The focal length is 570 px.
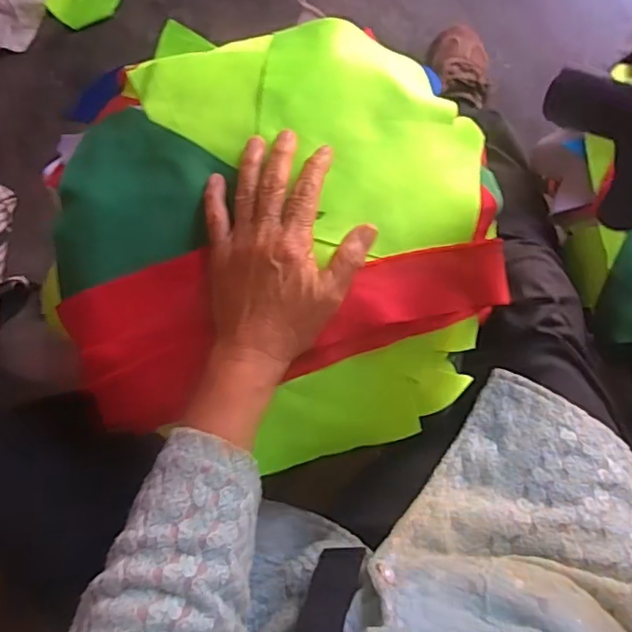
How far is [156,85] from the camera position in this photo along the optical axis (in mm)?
441

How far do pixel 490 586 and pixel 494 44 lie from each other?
83.6 centimetres

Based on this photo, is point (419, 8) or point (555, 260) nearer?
point (555, 260)

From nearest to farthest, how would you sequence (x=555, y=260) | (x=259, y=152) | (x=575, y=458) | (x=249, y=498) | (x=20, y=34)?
1. (x=249, y=498)
2. (x=259, y=152)
3. (x=575, y=458)
4. (x=555, y=260)
5. (x=20, y=34)

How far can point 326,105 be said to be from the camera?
42.3cm

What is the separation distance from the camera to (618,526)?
0.452 metres

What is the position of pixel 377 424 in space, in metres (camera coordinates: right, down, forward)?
(0.042, 0.081, 0.438)

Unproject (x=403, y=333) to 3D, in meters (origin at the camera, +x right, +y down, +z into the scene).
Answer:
(0.059, 0.012, 0.421)

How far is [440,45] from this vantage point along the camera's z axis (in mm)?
853

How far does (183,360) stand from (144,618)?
0.174 m

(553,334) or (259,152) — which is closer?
(259,152)

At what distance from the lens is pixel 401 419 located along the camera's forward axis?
44.4 cm

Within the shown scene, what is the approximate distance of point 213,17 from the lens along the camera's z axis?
93.2cm

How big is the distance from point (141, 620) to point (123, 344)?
19.0cm

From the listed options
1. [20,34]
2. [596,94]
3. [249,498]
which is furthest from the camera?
[20,34]

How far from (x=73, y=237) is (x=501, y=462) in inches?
15.38

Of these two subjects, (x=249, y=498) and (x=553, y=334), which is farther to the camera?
(x=553, y=334)

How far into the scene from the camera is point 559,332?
20.23 inches

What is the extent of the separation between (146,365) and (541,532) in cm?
31.5

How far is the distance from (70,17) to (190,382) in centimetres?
84.5

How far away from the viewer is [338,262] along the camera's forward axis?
37.9 cm

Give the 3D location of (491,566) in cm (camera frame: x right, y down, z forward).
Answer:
(11.5, 16.9, 40.7)

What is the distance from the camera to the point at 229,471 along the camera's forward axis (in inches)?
13.64
